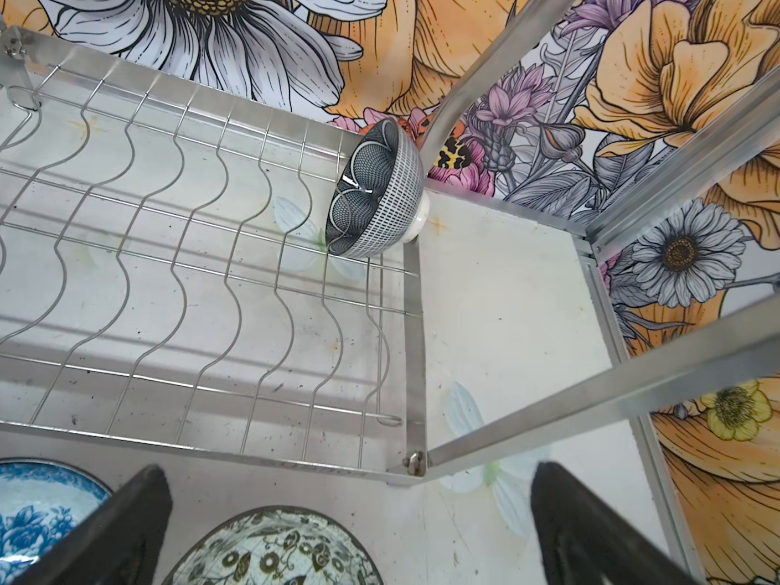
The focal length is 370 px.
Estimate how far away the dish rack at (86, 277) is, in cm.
28.5
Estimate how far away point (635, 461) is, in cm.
35.4
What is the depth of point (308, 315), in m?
0.327
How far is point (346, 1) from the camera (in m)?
0.349
